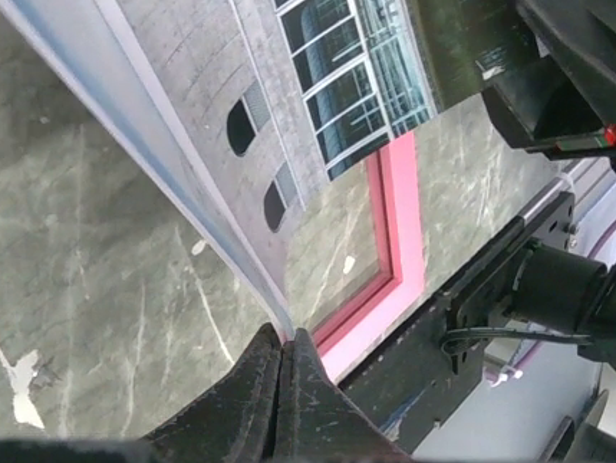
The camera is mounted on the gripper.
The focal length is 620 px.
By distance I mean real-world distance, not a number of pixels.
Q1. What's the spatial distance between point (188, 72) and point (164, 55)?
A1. Roughly 1.1 centimeters.

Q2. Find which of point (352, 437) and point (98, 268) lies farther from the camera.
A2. Point (98, 268).

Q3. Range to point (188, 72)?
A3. Roughly 18.2 centimeters.

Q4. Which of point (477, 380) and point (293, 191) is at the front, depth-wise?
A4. Point (293, 191).

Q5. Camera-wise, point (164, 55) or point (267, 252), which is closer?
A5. Point (164, 55).

